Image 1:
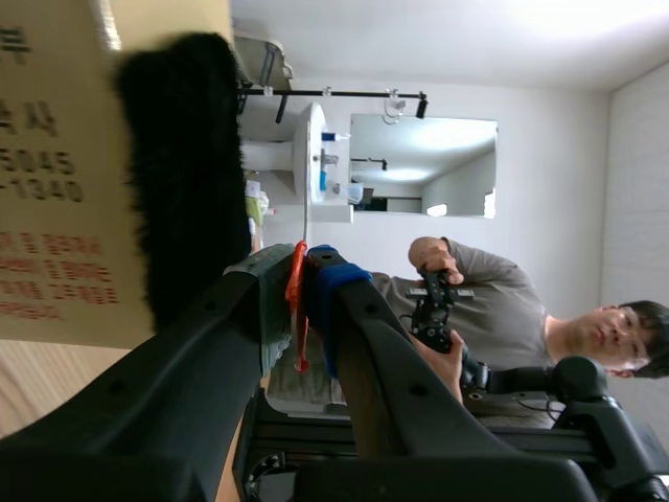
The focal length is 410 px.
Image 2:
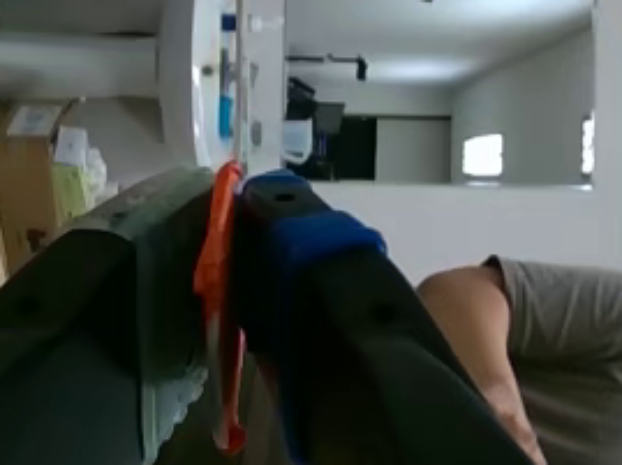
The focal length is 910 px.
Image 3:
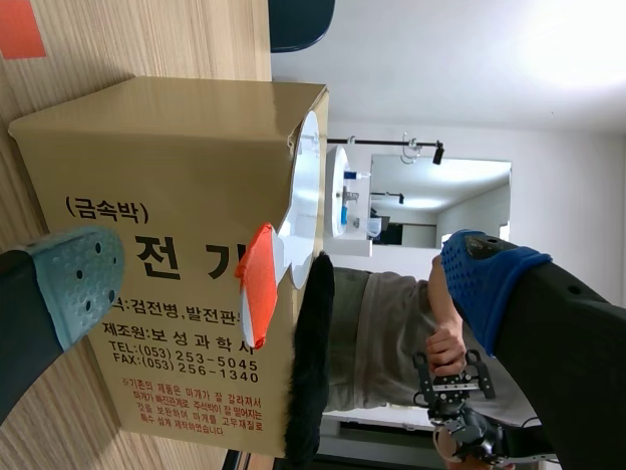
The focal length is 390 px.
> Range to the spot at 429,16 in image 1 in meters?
1.68
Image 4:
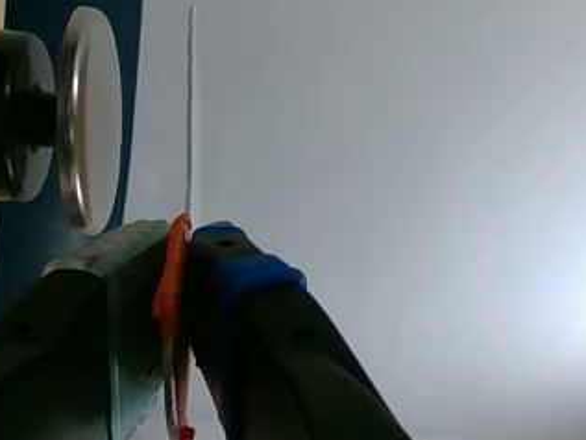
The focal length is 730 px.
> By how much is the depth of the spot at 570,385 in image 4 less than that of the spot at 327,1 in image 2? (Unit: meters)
0.42
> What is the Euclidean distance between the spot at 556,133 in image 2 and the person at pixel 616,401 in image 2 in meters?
1.66
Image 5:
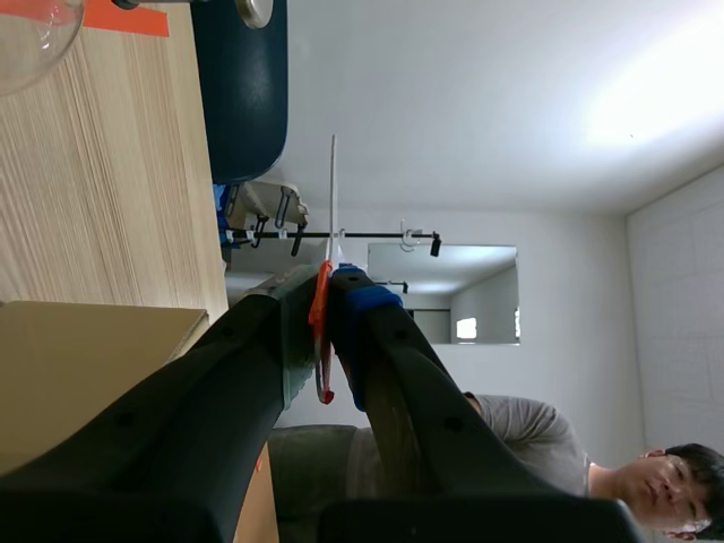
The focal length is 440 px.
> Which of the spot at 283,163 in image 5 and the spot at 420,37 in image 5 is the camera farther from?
spot at 283,163 in image 5
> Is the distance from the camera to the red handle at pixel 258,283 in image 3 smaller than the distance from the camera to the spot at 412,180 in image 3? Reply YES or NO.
YES.
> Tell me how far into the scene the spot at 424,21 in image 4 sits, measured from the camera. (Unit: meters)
1.11
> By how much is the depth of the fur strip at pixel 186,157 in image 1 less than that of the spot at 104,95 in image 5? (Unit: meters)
0.19
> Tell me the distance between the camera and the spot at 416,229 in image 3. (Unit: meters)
2.61
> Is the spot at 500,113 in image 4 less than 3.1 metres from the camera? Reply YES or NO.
YES.
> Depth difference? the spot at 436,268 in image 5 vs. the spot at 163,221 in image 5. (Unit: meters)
2.30
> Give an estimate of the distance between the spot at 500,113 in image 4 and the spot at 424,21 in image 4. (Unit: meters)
0.24
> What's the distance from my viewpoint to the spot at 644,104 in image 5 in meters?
1.46
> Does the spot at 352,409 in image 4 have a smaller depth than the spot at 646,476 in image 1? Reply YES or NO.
YES.
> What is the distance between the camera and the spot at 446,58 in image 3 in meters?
1.64
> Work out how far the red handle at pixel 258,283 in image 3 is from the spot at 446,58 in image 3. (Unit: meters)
1.82
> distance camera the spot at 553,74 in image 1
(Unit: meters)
2.11
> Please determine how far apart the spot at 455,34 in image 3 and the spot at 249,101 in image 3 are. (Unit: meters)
1.60
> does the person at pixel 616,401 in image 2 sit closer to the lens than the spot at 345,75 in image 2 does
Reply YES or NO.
YES.
